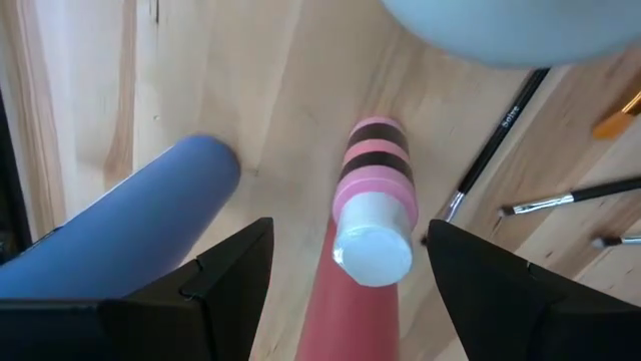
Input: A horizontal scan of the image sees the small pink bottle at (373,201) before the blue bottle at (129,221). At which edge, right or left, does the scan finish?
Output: left
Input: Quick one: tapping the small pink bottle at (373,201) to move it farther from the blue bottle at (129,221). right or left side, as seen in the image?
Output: left
